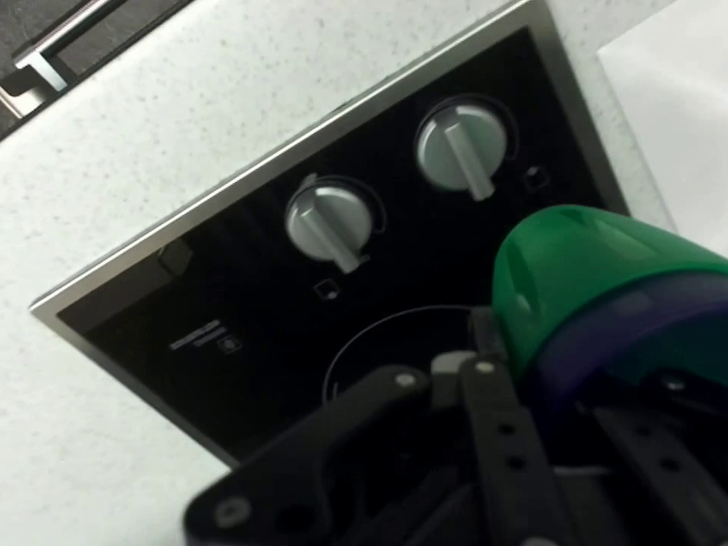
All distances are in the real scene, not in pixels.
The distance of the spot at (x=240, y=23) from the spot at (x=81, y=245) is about 14.3 cm.
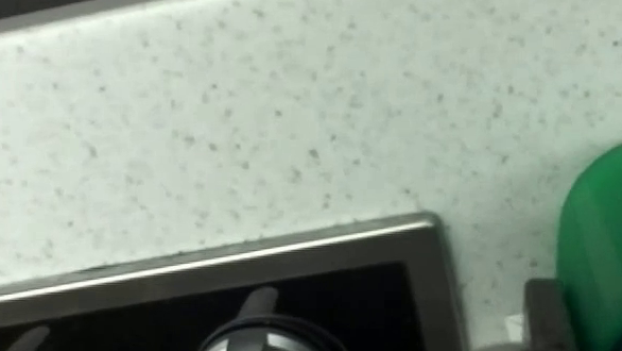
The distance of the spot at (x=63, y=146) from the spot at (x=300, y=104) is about 6.5 cm.
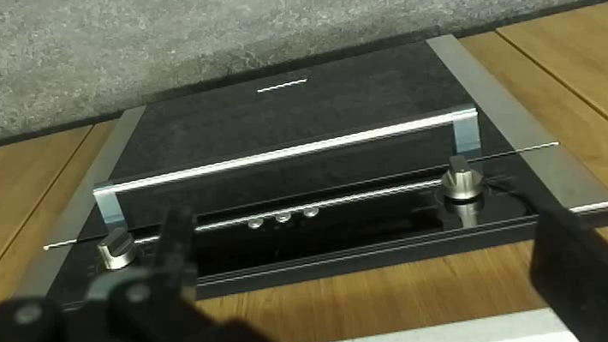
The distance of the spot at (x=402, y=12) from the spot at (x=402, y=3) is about 1.6 cm.
